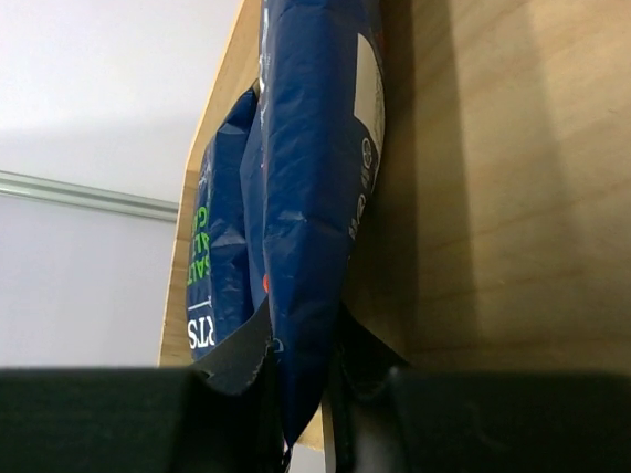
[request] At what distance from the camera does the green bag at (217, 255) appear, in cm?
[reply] About 22.2 centimeters.
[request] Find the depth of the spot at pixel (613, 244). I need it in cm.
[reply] About 8.0 centimeters.
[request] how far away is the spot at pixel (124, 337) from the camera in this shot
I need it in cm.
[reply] About 69.0 centimeters.
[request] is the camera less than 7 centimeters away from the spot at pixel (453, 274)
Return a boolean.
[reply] False
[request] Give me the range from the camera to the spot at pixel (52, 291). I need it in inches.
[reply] About 26.3 inches.
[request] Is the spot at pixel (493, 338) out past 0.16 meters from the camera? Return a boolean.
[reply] False
